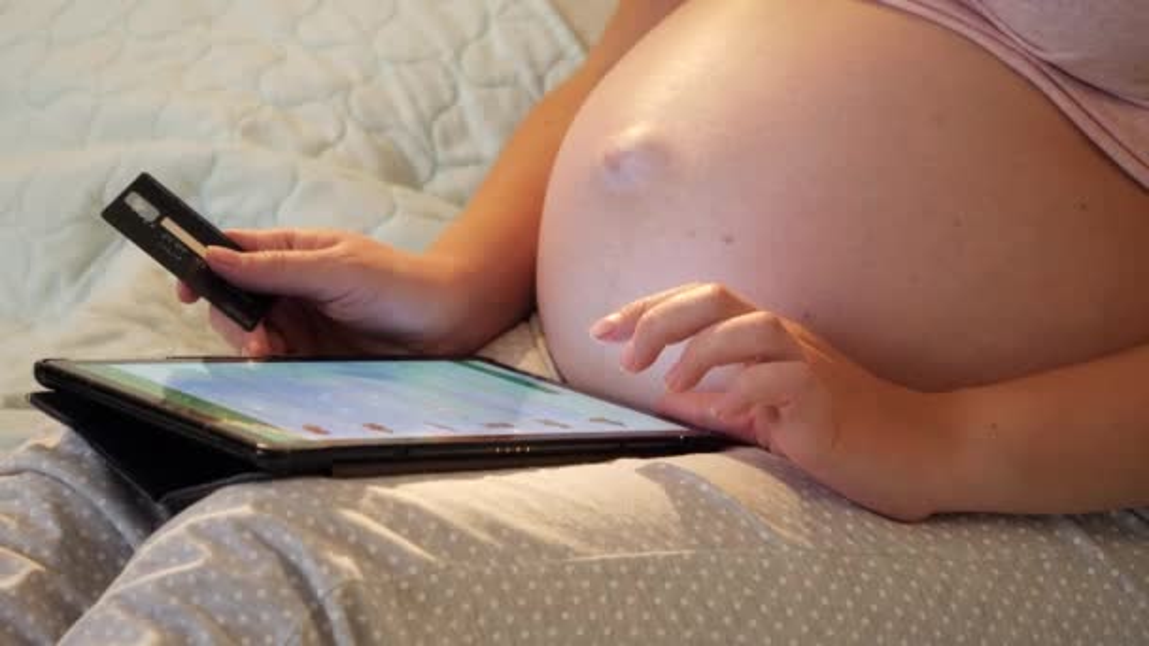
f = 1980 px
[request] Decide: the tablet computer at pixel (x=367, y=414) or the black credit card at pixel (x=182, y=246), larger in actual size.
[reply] The tablet computer
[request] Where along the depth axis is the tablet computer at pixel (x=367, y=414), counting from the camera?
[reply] About 78.9 cm
